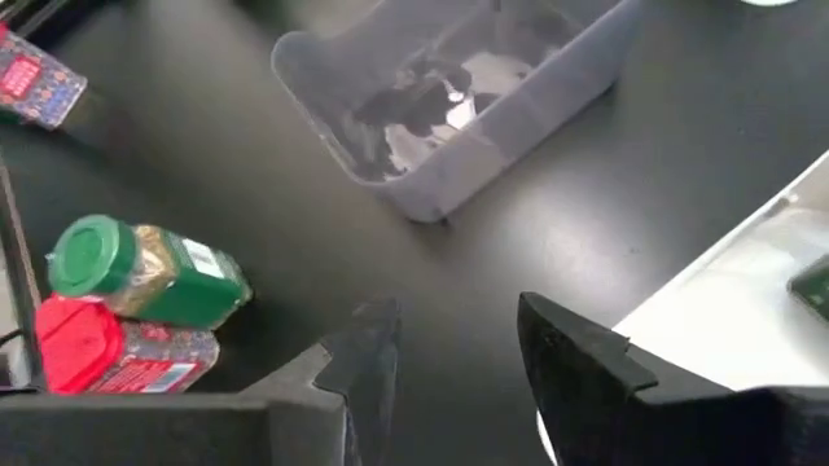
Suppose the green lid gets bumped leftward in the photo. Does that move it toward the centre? no
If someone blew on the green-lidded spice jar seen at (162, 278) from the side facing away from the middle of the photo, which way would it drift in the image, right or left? right
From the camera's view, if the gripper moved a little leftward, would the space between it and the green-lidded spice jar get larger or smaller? smaller
